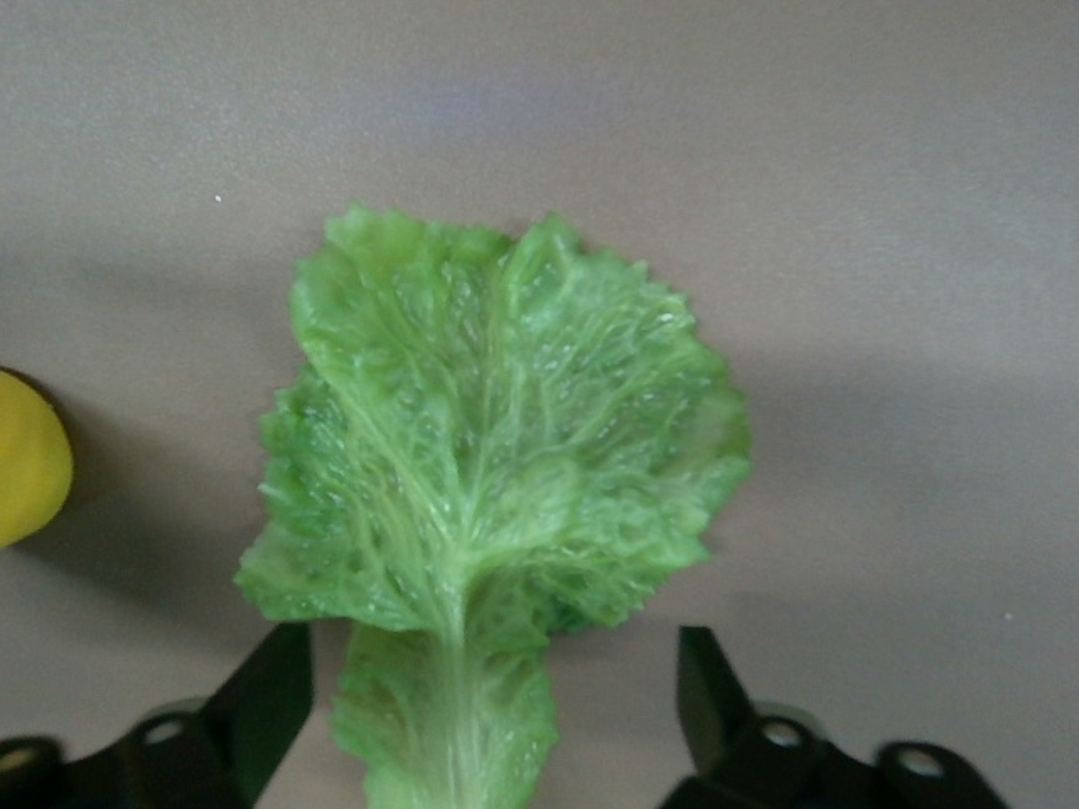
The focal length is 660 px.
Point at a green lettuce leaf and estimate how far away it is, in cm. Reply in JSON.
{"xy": [488, 472], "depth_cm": 15.2}
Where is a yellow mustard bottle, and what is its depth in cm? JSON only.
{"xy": [31, 455], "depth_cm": 15.3}
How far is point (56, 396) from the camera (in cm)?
16.7
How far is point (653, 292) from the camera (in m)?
0.157
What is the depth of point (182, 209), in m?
0.158
